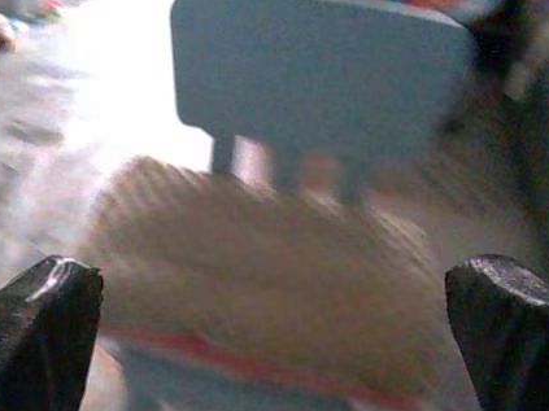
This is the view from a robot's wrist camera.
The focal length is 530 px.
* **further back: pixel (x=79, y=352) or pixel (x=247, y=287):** pixel (x=247, y=287)
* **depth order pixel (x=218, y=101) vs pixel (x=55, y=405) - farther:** pixel (x=218, y=101)
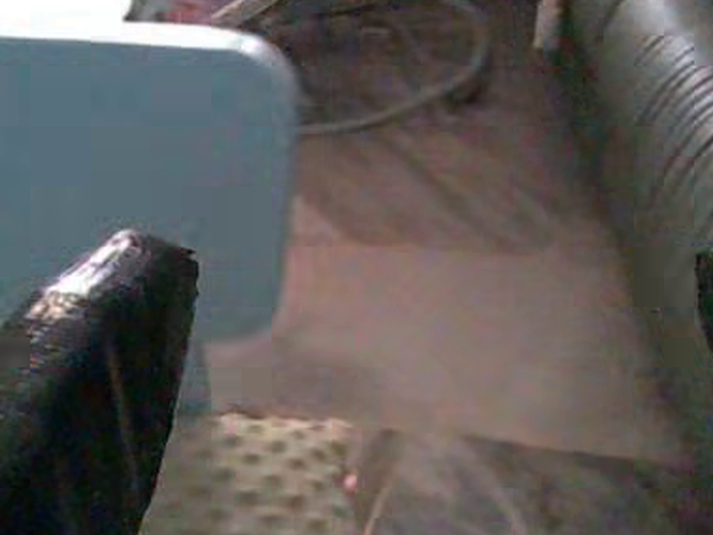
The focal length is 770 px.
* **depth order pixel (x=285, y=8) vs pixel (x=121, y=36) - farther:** pixel (x=285, y=8)
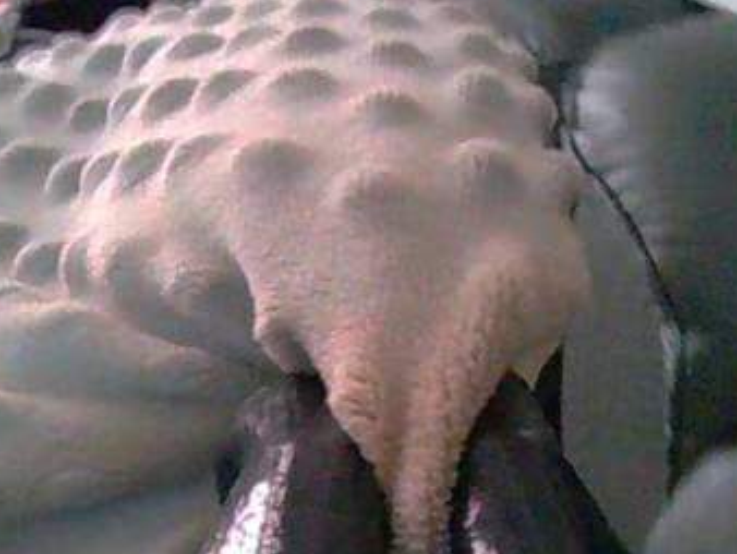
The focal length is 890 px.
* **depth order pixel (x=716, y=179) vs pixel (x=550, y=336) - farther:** pixel (x=716, y=179)
